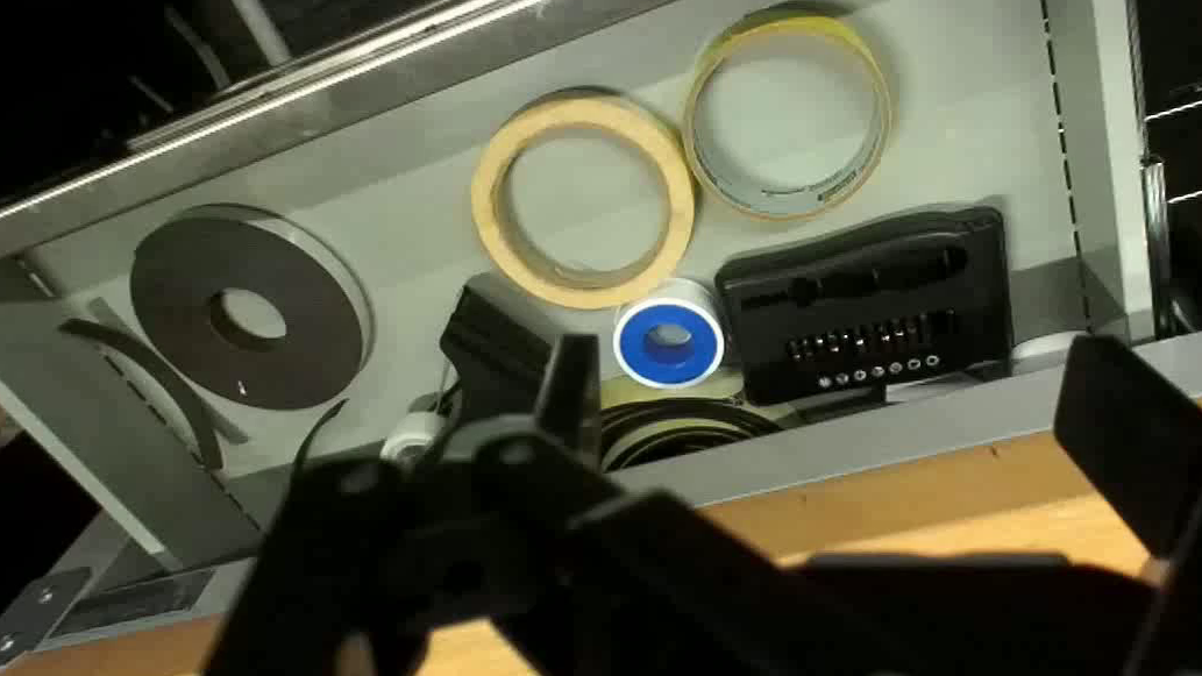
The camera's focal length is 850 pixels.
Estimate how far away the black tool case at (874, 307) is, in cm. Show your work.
Real size ≈ 13.2 cm
Endpoints: (726, 345), (1008, 274)
Apparent size = √((1008 − 726)² + (345 − 274)²) = 291 px
Depth = focal length × real size / apparent size = 850 × 13.2 / 291 = 38.6 cm
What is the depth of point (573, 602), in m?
0.10
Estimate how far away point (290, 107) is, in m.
0.31
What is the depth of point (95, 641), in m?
0.43
